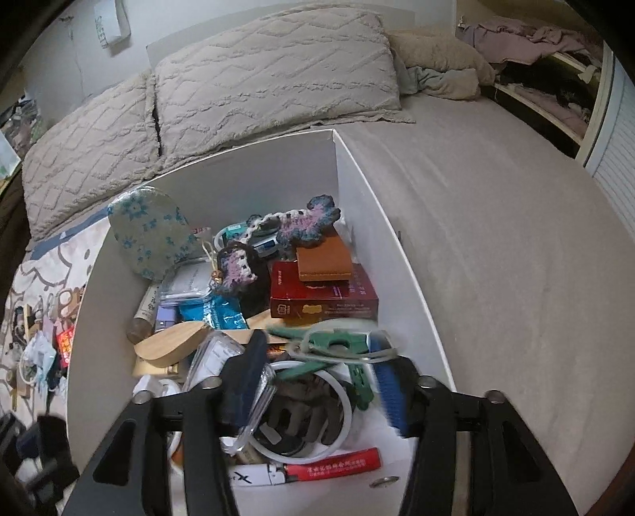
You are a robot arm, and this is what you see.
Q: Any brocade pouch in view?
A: no
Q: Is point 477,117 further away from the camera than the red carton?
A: yes
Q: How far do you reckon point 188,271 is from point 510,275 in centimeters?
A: 39.1 centimetres
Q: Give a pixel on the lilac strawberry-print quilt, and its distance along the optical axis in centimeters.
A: no lilac strawberry-print quilt in view
